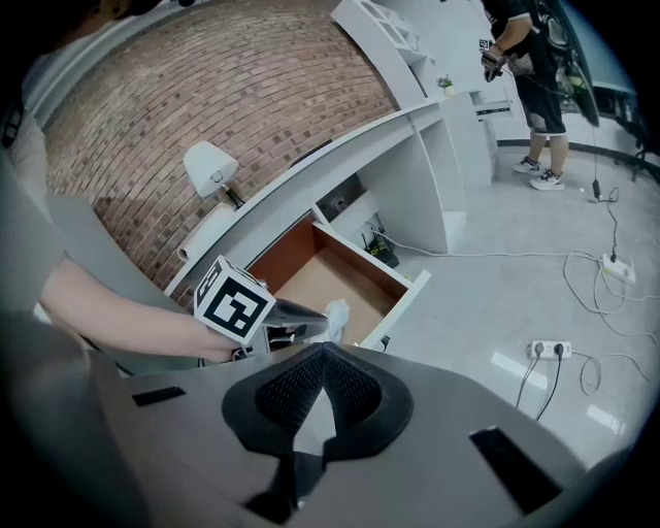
What's the distance between the point at x=413, y=220 and the point at x=279, y=200? Measure in centimetres.
Taking depth into account, the point at x=413, y=220 and the point at x=279, y=200 are 74.3cm apart.
From this vantage point, how far off is the point at x=393, y=339? Measure in centimetres.
The camera depth at the point at x=393, y=339 is 64.2cm.
Looking at this photo, what's the depth of the point at x=256, y=200? Measure in centimetres.
The point at x=256, y=200 has a depth from the camera of 24.0cm.
Is the point at x=260, y=167 out past 40cm from the camera? Write 1 for yes and 0 for no.
1
Is the point at x=331, y=297 more in the foreground than the point at x=413, y=220? Write 1 for yes and 0 for no.
1
Report the depth value at the point at x=235, y=143. Measure in centimetres.
In this image, the depth of the point at x=235, y=143 is roughly 61.0cm.
